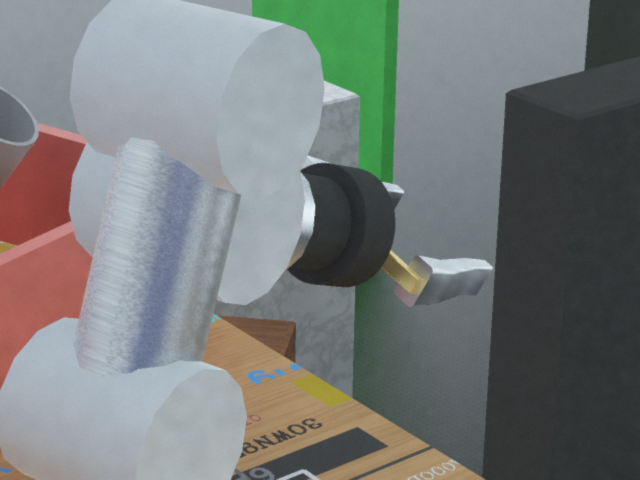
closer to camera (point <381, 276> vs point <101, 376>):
Point <101, 376>
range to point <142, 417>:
2.8 feet
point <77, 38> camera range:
16.6 feet
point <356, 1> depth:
11.6 feet
